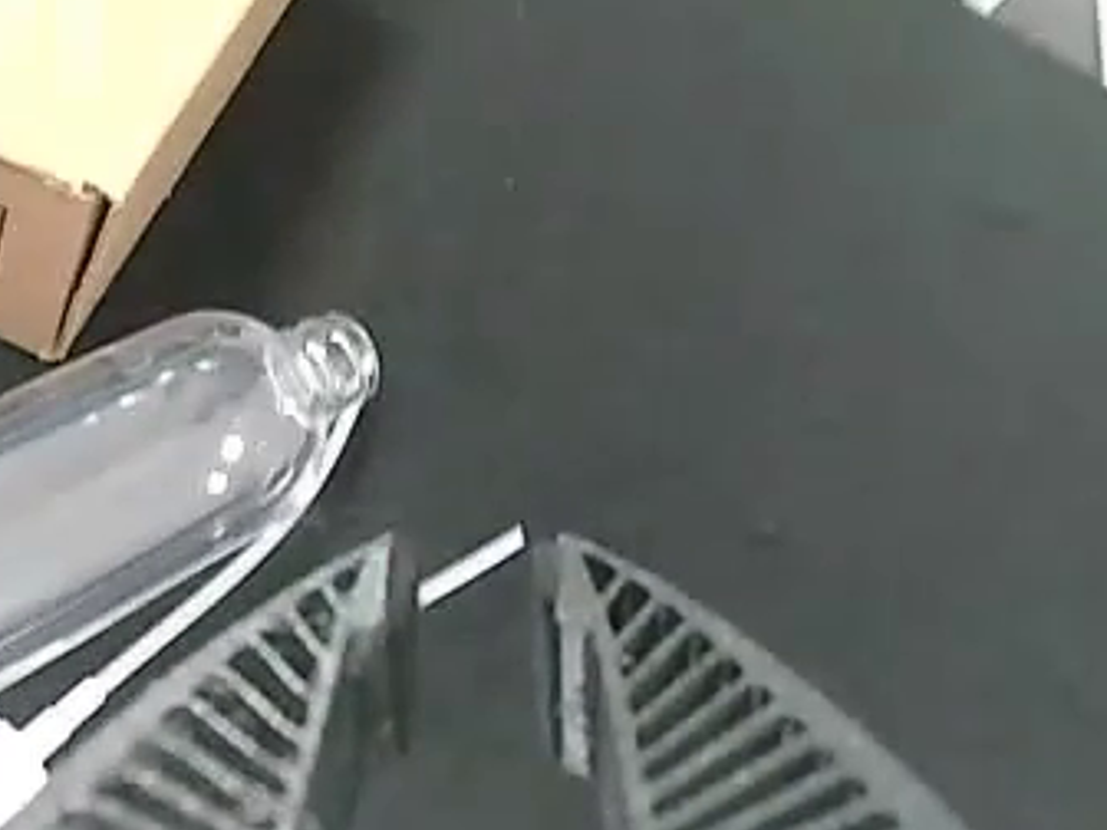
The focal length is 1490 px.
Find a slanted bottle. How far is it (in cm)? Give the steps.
Location: (57, 502)
Edge pixels: (12, 394), (124, 618)
Span in the image = √((124 − 12)² + (618 − 394)²) = 250 px
Physical span ≈ 4.2 cm
Distance from the camera = focal length × physical span ÷ span in the image = 1490 × 4.2 ÷ 250 = 25.0 cm
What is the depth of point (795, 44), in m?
0.433
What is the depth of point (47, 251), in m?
0.262
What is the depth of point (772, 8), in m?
0.439
